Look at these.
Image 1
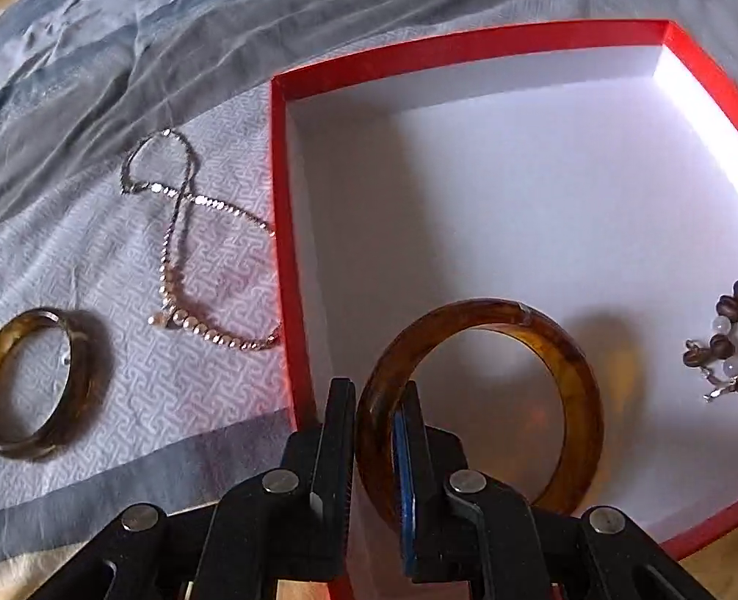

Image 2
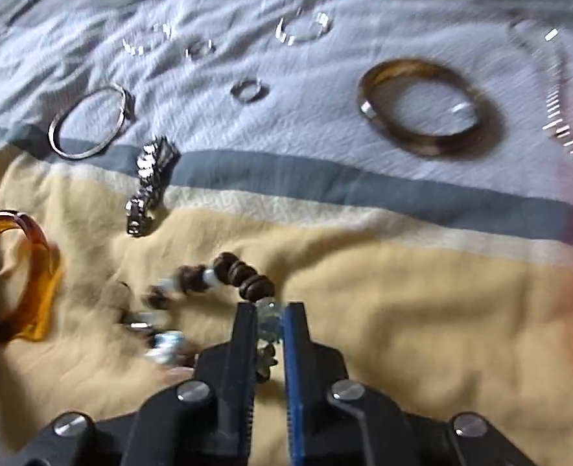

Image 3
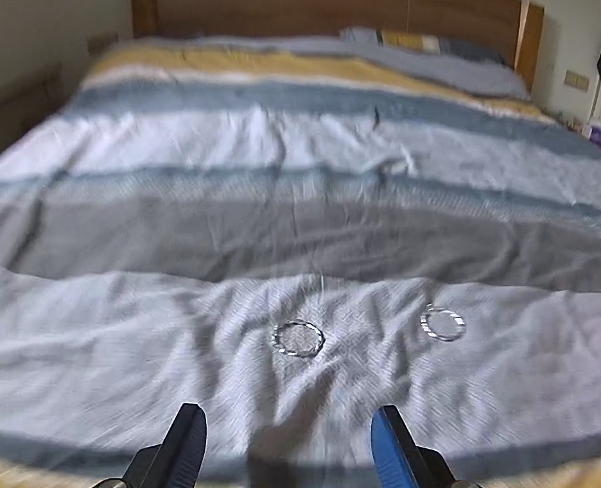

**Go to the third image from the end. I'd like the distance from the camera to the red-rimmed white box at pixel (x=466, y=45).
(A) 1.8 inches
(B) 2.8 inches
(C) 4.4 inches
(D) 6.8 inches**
(D) 6.8 inches

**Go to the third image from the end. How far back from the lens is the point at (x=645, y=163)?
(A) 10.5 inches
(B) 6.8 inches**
(B) 6.8 inches

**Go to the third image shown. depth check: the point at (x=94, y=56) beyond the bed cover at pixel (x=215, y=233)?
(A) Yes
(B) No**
(A) Yes

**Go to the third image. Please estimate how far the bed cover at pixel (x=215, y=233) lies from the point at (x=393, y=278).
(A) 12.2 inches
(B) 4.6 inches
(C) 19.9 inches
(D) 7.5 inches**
(D) 7.5 inches

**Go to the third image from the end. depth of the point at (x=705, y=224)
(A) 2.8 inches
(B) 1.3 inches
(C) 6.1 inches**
(C) 6.1 inches

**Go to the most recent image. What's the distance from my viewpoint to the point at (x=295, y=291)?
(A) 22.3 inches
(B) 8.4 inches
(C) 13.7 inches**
(C) 13.7 inches

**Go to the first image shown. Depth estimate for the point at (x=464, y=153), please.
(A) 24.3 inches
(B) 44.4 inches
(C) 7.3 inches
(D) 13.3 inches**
(C) 7.3 inches

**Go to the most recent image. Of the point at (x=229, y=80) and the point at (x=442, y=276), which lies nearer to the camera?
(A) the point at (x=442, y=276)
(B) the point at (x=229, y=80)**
(A) the point at (x=442, y=276)

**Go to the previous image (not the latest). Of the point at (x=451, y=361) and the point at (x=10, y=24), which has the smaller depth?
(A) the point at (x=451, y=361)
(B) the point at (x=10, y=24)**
(A) the point at (x=451, y=361)

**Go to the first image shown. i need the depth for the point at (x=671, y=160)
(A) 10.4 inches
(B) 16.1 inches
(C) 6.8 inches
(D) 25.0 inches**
(C) 6.8 inches

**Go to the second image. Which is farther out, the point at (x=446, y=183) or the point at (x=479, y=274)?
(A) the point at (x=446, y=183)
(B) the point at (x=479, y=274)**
(A) the point at (x=446, y=183)

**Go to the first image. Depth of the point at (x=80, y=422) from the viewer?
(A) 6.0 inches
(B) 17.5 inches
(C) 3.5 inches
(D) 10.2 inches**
(A) 6.0 inches

